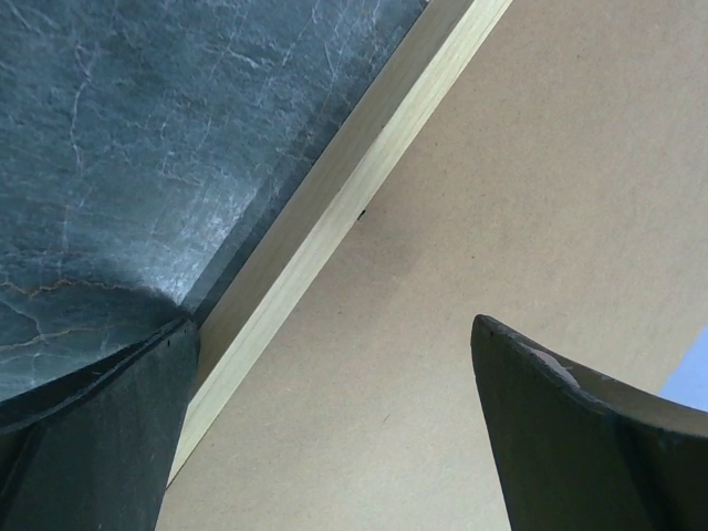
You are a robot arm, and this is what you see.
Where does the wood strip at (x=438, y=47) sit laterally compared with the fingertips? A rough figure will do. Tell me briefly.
Roughly 3 centimetres to the right.

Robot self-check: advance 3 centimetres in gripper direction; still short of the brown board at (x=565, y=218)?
yes

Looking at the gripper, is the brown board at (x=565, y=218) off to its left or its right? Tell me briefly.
From what I can see, right.

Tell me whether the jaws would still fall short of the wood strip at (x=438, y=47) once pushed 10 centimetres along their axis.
no

